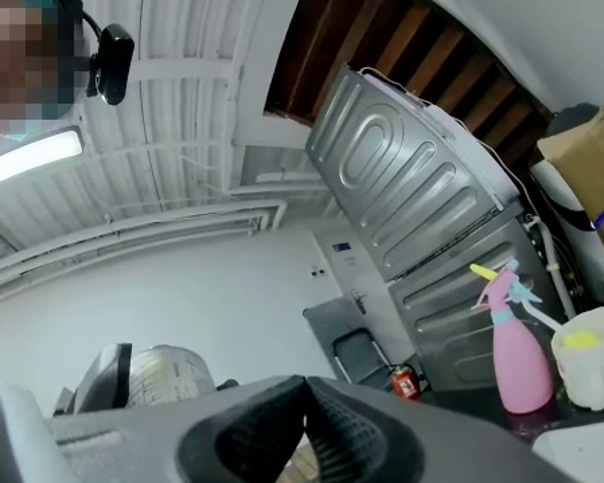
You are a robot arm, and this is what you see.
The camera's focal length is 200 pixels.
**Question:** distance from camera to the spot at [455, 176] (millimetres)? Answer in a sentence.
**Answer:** It's 497 mm away.

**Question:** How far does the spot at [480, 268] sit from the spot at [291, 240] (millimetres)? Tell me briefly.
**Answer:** 2388 mm

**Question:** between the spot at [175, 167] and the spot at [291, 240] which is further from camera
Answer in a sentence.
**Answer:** The spot at [291, 240], it's more distant.

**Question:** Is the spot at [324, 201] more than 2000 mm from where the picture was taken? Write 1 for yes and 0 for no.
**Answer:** 1

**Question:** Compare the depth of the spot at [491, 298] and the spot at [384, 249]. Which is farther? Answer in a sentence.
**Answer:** The spot at [384, 249] is further away.

